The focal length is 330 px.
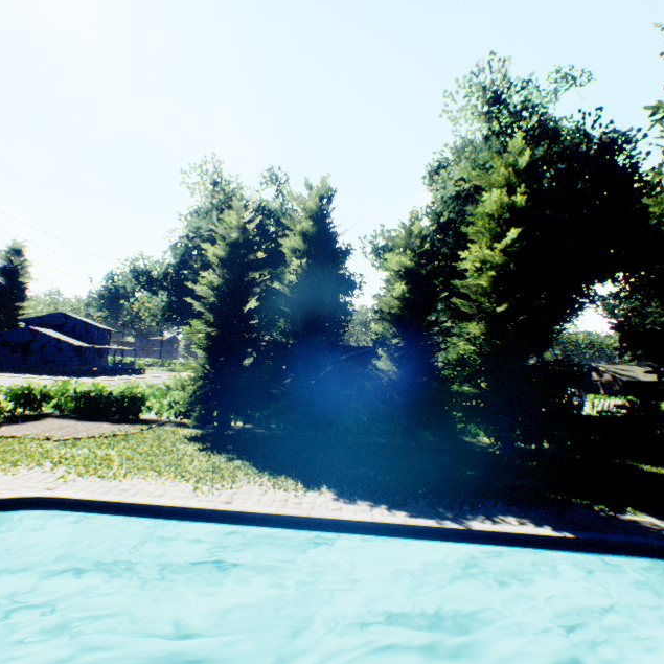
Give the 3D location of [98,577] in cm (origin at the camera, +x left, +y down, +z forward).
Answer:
(606, 639, 871)

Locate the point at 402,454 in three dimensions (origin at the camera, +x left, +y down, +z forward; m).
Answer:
(-3.18, 5.55, 15.22)

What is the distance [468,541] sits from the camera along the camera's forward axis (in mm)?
8593

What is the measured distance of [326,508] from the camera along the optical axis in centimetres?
926

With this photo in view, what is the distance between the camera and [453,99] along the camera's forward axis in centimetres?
2440

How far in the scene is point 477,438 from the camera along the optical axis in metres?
19.1

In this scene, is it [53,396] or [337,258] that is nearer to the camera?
[337,258]

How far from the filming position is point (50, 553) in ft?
28.9

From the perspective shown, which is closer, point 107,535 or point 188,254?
point 107,535

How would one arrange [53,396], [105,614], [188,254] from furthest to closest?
[188,254]
[53,396]
[105,614]

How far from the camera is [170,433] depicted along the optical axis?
16685 mm

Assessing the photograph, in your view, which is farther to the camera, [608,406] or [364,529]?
[608,406]

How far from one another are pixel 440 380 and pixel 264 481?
1031cm

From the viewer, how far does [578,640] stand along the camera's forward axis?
7.96 meters

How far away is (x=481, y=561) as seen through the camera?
28.0ft

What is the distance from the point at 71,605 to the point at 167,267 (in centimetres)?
2936

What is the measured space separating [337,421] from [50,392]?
17.2 metres

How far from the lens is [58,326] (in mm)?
58772

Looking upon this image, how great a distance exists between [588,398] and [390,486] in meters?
41.8

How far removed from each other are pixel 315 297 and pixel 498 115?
67.5ft

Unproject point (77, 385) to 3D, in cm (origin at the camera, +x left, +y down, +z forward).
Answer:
(1496, 313, 1969)

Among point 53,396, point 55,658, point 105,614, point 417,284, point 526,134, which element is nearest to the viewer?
point 55,658

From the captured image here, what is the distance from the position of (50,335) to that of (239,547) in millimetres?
56982
